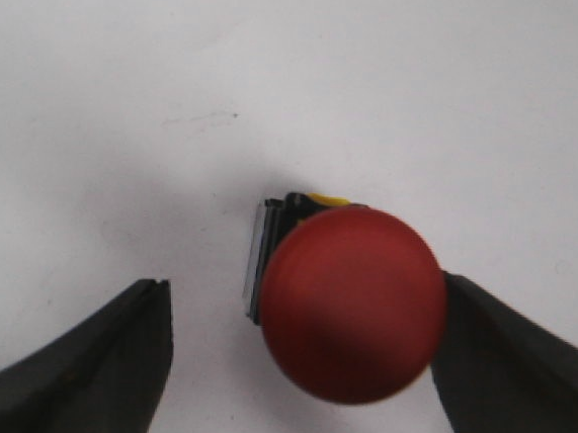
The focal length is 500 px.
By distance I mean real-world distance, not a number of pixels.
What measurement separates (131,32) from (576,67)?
168 mm

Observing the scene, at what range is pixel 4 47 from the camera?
0.158m

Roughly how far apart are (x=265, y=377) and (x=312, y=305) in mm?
87

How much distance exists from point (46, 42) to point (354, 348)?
0.448ft

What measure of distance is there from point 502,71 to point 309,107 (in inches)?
3.04

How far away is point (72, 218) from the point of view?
0.163 meters

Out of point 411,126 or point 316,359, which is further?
point 411,126

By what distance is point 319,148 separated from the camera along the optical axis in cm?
17.6

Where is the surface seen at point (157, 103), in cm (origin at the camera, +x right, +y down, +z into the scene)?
(-4.4, -3.8, 16.6)

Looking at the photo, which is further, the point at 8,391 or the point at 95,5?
the point at 95,5

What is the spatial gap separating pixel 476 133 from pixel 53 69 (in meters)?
0.150

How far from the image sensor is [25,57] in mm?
159

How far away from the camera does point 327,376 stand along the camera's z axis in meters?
0.100

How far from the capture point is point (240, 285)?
0.173 m

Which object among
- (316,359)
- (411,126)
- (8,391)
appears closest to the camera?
(8,391)

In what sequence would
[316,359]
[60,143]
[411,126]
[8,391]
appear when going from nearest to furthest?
[8,391], [316,359], [60,143], [411,126]

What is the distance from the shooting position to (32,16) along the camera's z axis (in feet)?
0.522

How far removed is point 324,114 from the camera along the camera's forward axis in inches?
6.94

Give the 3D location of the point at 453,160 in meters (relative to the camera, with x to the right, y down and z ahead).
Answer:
(0.062, -0.021, 0.185)

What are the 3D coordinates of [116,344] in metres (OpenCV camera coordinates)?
(-0.031, 0.023, 0.091)

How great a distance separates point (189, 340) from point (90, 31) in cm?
10.7

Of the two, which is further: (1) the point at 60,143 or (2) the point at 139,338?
(1) the point at 60,143

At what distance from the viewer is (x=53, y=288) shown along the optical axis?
16.3 cm
